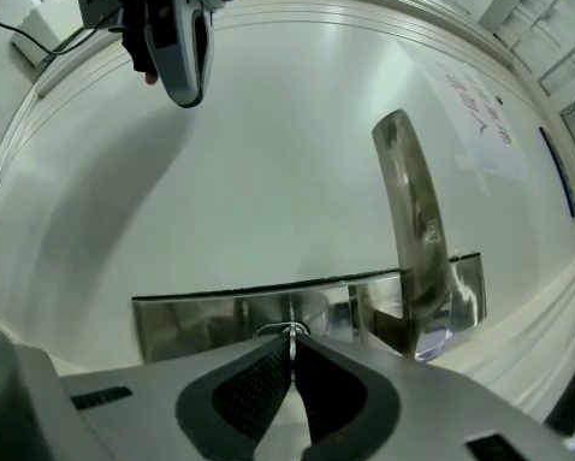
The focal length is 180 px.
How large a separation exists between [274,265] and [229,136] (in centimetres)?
12.9

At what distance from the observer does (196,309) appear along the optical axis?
0.393ft

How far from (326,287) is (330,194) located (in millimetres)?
76

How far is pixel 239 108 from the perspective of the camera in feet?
0.565

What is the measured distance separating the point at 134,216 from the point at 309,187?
166 millimetres

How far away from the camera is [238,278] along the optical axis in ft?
0.435

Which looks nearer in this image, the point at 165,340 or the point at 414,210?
the point at 414,210

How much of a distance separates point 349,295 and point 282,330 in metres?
0.053

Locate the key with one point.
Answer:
[291,332]

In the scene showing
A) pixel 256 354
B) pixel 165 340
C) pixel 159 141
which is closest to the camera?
pixel 256 354

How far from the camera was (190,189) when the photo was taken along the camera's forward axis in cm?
15.1

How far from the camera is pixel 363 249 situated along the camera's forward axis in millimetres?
139

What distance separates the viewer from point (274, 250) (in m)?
0.138

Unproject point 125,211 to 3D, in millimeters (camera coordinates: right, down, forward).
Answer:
(-160, -23, 147)

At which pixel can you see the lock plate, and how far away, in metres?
(208, 313), 0.119 metres

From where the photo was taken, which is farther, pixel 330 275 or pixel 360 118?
pixel 360 118

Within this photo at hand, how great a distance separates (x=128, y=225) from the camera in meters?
0.143

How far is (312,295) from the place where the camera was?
0.393ft

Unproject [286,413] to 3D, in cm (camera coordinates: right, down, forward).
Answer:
(-0.1, 12.2, 8.7)
